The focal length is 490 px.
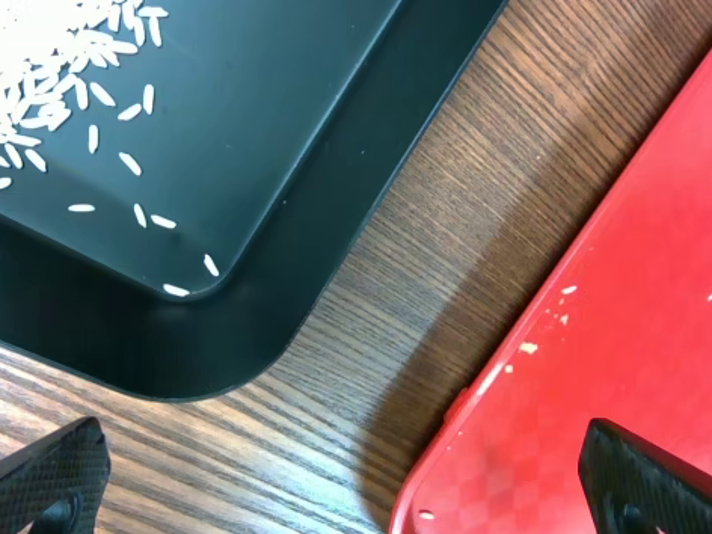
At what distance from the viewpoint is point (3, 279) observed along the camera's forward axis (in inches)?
4.17

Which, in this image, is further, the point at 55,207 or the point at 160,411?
the point at 160,411

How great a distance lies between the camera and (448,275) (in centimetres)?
16.7

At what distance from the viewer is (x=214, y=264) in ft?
0.461

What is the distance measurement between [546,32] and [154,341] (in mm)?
149

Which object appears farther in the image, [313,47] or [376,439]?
[376,439]

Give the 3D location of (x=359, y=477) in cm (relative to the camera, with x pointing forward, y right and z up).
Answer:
(17.8, 0.1, -7.7)

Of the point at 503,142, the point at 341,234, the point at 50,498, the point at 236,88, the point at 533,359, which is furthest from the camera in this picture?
the point at 533,359

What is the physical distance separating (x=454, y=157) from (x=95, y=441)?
0.124m

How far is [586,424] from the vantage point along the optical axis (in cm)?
20.5

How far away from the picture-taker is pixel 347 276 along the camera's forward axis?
0.156 metres

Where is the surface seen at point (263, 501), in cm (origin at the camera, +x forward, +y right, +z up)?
(16.8, -3.2, -8.1)

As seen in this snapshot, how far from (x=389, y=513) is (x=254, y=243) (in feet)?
0.390

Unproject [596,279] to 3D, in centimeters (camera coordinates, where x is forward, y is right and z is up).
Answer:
(18.6, 9.1, -0.5)

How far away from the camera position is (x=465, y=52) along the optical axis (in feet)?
0.337

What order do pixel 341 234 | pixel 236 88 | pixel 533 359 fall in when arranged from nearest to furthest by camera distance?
1. pixel 341 234
2. pixel 236 88
3. pixel 533 359

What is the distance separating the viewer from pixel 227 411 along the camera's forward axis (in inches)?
6.09

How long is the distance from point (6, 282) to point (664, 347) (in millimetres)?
234

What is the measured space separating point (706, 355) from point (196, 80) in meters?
0.235

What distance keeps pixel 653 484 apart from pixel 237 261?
4.34 inches

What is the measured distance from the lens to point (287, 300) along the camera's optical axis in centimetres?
11.5

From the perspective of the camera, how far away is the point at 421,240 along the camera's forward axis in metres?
0.161

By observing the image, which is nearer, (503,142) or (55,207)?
(55,207)
